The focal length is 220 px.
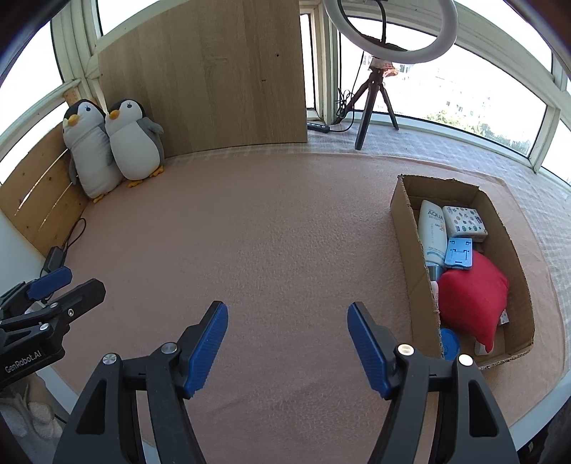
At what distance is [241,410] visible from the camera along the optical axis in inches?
6.99

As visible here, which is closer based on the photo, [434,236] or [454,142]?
[434,236]

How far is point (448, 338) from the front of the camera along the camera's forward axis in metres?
0.173

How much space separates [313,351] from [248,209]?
0.744 ft

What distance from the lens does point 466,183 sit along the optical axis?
0.246 meters

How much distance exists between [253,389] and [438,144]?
2.147 feet

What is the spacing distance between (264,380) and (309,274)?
13.3 cm

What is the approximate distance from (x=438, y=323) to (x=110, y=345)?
40.0 centimetres

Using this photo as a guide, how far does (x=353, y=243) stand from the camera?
0.927ft

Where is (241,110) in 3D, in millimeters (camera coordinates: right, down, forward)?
(-98, -297, 403)

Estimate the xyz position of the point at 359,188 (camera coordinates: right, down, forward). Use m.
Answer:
(0.120, -0.099, 0.343)

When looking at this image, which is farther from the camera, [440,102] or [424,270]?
[440,102]

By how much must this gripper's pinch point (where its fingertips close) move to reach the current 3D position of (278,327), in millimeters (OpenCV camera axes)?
(-10, 50, 100)

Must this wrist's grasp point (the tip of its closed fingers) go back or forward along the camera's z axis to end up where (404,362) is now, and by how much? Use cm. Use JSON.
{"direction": "back", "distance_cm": 6.5}

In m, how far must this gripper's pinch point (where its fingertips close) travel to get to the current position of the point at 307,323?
0.112

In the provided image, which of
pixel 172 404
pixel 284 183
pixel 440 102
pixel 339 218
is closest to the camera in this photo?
pixel 172 404

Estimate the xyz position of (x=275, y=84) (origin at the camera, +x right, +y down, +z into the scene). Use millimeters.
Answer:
(-23, -332, 356)

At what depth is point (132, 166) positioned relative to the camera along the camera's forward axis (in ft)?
1.287

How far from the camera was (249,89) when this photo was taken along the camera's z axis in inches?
14.47

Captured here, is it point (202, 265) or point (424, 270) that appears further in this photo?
point (202, 265)

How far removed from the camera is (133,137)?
35.3 centimetres

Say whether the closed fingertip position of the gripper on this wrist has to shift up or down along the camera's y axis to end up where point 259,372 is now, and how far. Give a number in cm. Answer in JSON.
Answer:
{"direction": "down", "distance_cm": 9.2}

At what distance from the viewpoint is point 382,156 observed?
396 mm

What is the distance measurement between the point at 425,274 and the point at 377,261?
0.275 feet

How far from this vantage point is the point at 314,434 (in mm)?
158

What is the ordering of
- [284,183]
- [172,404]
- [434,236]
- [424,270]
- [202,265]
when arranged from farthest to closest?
1. [284,183]
2. [202,265]
3. [434,236]
4. [424,270]
5. [172,404]

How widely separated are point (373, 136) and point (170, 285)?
52.1 centimetres
